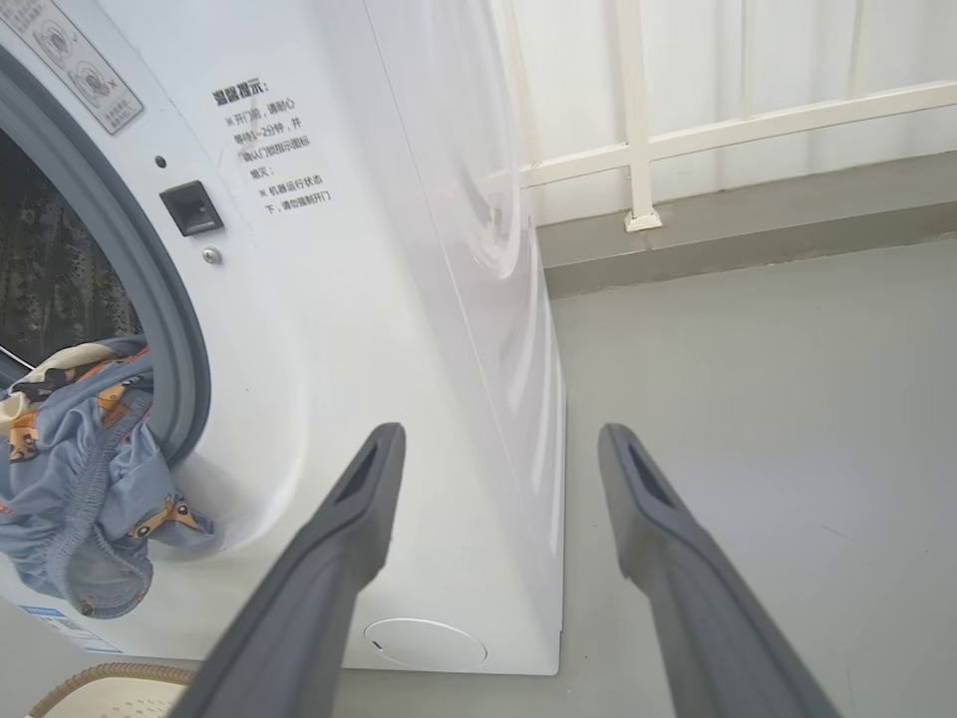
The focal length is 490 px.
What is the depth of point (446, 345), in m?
0.235
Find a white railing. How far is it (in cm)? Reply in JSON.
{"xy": [799, 118], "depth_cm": 82.3}
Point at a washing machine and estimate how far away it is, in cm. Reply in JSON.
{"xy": [407, 249], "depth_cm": 20.3}
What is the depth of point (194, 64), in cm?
16.3
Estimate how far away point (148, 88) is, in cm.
18.6
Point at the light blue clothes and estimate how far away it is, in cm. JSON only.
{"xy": [58, 479], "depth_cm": 27.8}
